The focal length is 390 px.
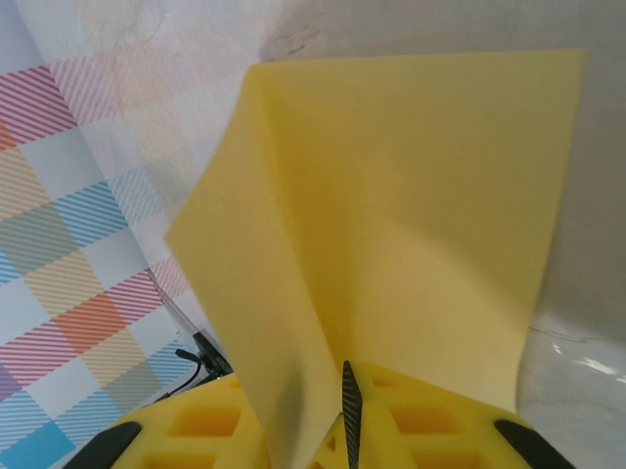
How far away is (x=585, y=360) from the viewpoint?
8.6 cm

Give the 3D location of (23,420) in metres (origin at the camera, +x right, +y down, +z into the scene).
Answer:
(-0.468, 0.304, 0.627)

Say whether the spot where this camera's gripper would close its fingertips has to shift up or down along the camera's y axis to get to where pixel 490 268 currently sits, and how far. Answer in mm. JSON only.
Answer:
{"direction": "up", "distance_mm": 27}

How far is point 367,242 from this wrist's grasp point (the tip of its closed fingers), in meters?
0.049

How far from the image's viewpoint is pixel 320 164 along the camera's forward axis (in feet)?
0.402

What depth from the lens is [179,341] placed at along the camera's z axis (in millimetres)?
768

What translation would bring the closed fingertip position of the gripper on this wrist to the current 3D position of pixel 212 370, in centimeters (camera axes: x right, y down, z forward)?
(-13.3, 15.0, 43.2)

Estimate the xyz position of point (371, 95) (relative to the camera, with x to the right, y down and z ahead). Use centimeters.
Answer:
(1.6, -3.6, 9.7)

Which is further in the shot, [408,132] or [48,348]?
[48,348]

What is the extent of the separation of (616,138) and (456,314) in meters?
0.063

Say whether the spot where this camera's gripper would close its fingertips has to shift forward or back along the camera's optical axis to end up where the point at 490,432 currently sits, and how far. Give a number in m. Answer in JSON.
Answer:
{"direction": "back", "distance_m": 0.034}

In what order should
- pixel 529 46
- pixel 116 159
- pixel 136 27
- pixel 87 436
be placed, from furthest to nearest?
pixel 87 436, pixel 116 159, pixel 136 27, pixel 529 46

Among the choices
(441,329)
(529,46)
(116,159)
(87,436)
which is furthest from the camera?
(87,436)

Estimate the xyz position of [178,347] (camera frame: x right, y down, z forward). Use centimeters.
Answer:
(-26.1, 22.5, 77.1)

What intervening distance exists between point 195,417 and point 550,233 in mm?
79

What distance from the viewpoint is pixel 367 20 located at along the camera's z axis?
0.088 meters

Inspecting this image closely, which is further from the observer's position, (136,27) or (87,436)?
(87,436)

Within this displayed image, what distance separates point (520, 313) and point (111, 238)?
66.2cm

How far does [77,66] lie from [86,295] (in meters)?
0.419

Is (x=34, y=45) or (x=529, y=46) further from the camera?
(x=34, y=45)

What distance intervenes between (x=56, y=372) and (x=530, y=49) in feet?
2.563

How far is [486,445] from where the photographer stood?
5.7 cm

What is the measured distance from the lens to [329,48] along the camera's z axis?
0.331 ft

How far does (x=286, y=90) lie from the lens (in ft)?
0.384

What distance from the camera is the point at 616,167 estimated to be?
6.4 cm

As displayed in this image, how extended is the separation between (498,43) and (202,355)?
0.543 m

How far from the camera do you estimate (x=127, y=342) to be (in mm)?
702
